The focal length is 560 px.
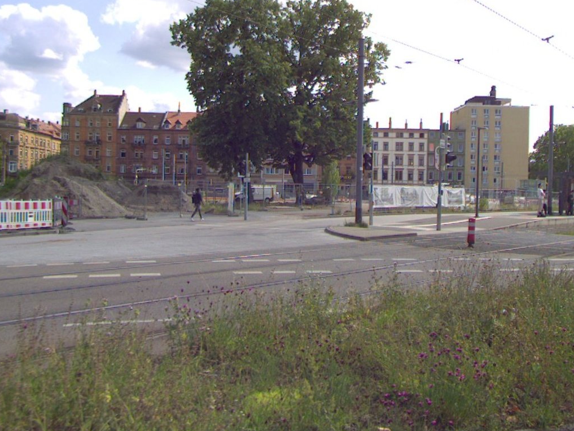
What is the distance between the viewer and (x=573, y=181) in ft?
129

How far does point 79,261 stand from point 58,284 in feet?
8.40

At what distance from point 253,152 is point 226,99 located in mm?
5573

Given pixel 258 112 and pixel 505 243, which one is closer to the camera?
pixel 505 243

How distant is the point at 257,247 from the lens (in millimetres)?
13416

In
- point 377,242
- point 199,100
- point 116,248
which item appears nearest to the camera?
point 116,248

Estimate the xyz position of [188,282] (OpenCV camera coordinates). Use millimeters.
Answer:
(-1487, 970, 8417)

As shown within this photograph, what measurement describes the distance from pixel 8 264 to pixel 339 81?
4458 cm

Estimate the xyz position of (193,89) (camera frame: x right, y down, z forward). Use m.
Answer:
(-9.10, -11.73, 53.30)

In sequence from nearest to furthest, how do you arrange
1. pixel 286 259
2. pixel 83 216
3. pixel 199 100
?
pixel 286 259
pixel 83 216
pixel 199 100

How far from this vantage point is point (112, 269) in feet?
31.2

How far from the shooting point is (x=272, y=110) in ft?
159

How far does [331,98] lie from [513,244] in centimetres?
3642

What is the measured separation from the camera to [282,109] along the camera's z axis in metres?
51.4

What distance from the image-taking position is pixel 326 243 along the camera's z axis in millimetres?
14587

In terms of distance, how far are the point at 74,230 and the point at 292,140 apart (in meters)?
38.9

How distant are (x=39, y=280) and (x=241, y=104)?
4547 centimetres

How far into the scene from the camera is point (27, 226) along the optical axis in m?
19.5

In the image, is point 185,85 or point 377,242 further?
point 185,85

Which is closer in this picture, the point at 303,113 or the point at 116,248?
the point at 116,248

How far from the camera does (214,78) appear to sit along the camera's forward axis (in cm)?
5512

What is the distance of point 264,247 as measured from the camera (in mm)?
13349

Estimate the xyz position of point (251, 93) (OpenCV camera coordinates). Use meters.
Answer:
(-3.08, -10.11, 47.57)
